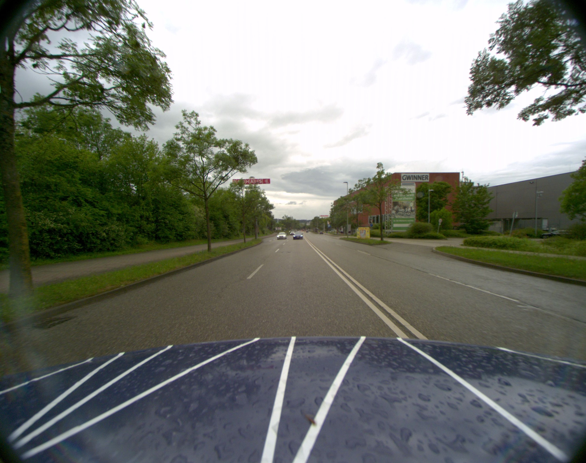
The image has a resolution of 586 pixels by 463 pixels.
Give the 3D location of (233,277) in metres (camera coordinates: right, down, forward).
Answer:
(-2.31, 1.65, 7.88)

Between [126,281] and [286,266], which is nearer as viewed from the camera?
[126,281]

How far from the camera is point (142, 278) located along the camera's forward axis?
23.6ft

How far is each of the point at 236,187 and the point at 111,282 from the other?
668 inches

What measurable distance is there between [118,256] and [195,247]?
23.4ft

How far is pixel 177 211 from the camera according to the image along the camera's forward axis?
2255 centimetres

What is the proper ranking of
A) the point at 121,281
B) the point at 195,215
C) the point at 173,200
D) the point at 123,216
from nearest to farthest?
the point at 121,281
the point at 123,216
the point at 173,200
the point at 195,215

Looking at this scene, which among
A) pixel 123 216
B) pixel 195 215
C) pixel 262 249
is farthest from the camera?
pixel 195 215

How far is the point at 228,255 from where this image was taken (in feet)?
48.7

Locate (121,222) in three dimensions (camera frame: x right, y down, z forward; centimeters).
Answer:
(-1301, -84, 1551)

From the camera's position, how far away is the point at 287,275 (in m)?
7.99

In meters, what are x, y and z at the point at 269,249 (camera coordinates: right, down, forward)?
(-2.39, 1.48, 19.81)

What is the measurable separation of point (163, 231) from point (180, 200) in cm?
478

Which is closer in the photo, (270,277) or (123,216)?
(270,277)

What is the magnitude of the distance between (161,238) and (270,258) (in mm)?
13546

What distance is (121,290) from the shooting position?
6.03m

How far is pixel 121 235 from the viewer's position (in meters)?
14.5

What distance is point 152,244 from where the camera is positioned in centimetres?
1902

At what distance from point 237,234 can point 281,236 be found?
362 inches

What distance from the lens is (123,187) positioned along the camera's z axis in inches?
638

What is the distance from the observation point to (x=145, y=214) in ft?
59.3

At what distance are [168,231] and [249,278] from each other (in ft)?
57.2

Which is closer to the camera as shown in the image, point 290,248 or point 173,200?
point 290,248
